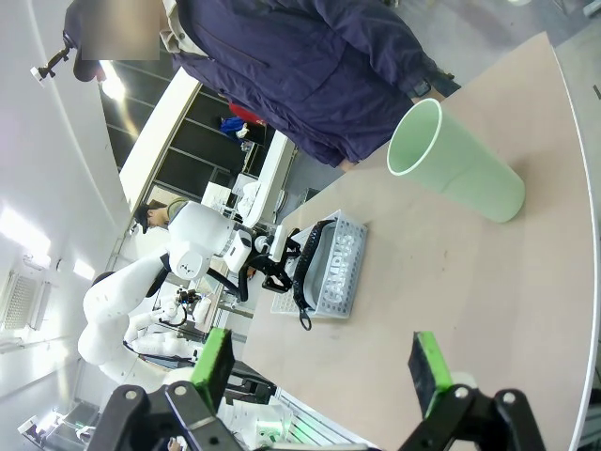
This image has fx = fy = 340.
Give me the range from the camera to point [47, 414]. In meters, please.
3.174 meters
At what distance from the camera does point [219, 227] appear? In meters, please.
0.721 meters
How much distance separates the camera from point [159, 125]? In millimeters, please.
5701 millimeters
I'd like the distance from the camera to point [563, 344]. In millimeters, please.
237 millimeters
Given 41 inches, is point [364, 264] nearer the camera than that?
Yes
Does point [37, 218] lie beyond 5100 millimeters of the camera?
No
